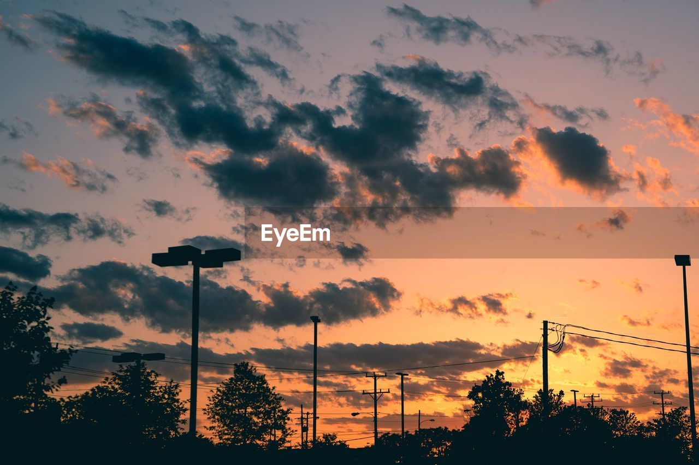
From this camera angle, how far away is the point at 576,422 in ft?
142

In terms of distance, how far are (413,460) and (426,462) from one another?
1733 mm

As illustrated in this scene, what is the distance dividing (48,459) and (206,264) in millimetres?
13014

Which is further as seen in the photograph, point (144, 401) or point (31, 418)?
point (144, 401)

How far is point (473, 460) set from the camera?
189 feet

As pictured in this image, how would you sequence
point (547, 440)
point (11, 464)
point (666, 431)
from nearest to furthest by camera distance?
1. point (11, 464)
2. point (547, 440)
3. point (666, 431)

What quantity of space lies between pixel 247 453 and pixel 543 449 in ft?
108

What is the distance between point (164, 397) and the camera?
220 feet

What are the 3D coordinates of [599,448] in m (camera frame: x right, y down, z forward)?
(13.52, 11.72, 39.62)

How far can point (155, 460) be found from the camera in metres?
37.8

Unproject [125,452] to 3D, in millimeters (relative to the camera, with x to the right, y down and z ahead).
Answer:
(-10639, 10432, 34750)

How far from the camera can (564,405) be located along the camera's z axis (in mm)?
58156

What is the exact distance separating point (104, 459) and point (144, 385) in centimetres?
3160

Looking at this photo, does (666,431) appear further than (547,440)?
Yes

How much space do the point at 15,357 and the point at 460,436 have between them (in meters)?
47.4

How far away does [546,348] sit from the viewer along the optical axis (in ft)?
169

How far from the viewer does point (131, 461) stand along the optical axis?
34562mm

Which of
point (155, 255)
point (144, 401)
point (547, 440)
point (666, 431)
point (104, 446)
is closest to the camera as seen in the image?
point (155, 255)

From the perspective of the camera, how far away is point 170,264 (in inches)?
902

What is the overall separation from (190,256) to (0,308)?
13.4 meters

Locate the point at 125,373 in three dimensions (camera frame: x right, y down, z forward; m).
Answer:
(-20.06, 12.66, 65.69)

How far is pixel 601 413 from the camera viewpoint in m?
58.4

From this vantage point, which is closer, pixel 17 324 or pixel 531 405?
pixel 17 324
